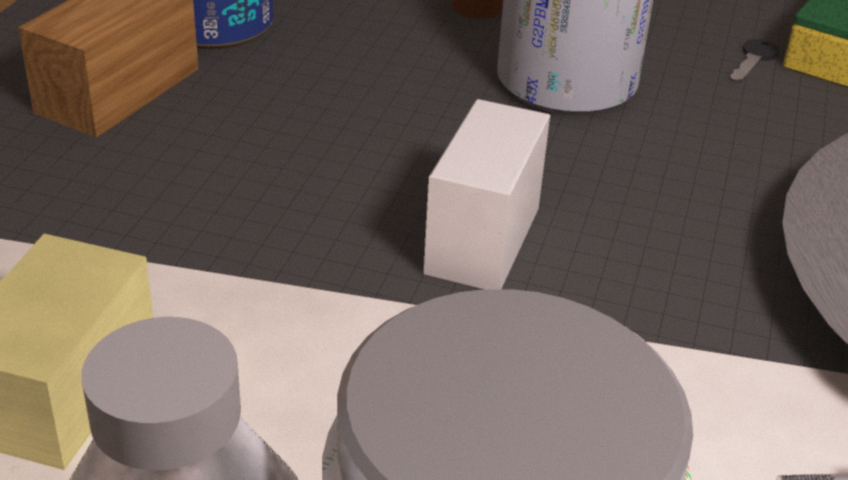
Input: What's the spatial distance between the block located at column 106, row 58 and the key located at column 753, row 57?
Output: About 34.5 centimeters.
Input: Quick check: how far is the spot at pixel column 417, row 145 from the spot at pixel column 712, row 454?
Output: Somewhere around 22.3 centimeters.
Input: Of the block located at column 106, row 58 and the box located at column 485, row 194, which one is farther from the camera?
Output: the block
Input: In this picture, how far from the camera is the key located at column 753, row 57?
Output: Roughly 66.6 centimeters from the viewpoint.
